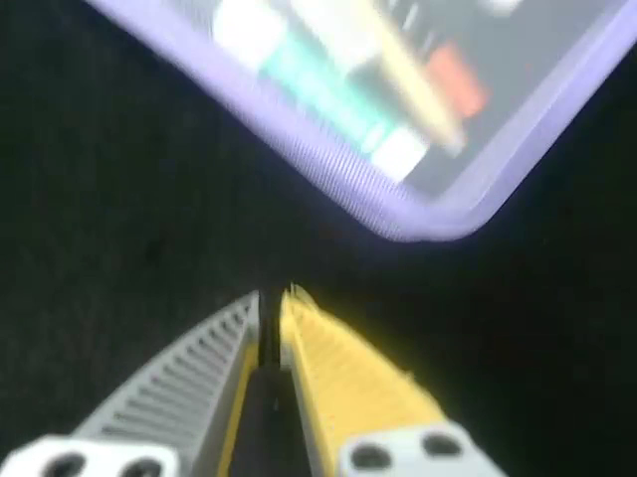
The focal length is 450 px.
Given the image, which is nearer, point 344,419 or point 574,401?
point 344,419

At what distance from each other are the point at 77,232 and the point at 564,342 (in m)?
0.17

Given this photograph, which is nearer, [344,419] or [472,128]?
[344,419]

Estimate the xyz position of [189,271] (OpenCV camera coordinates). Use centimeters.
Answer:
(-4.0, 1.3, 15.4)

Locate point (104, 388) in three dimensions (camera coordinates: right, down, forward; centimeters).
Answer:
(-6.6, 5.1, 14.8)

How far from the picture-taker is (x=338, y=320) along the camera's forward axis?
0.15m

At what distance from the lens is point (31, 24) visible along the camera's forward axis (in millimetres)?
165

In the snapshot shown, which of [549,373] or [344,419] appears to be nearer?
[344,419]

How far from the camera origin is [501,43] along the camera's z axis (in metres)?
0.16

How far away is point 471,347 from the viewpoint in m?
0.15

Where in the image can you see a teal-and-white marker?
[328, 93]

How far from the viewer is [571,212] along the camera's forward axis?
159 mm

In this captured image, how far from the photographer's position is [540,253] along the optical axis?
157mm

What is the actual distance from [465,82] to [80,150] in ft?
0.45

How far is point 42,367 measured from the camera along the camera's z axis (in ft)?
0.49

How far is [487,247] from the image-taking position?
0.16 metres

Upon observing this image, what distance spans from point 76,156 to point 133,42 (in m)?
0.05

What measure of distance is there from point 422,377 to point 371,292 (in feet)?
0.10
